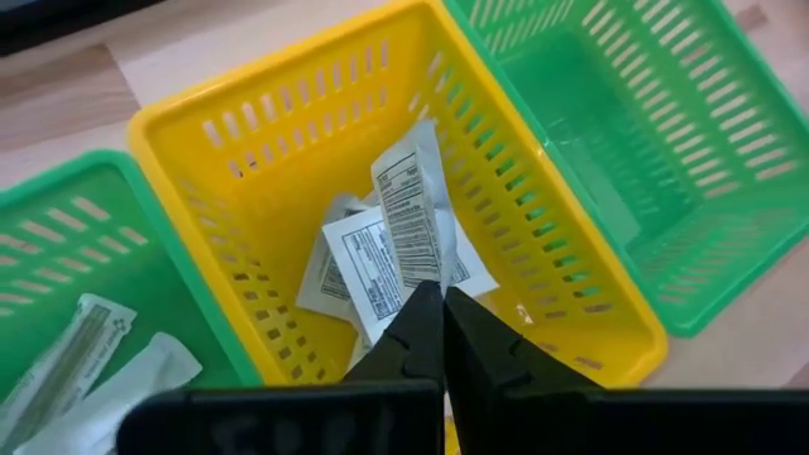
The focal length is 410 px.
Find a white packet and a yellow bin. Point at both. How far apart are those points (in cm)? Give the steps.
White packet: pixel (54, 384), depth ≈ 14.4 cm
Yellow bin: pixel (262, 143), depth ≈ 16.0 cm
Gap in the image plane ≈ 11.3 cm
Depth gap = 16.0 - 14.4 = 1.6 cm
Distance = √(gap in the image plane² + depth gap²) = √(11.3² + 1.6²) = 11.4 cm
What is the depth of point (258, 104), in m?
0.14
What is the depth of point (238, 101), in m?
0.14
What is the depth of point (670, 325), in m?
0.14
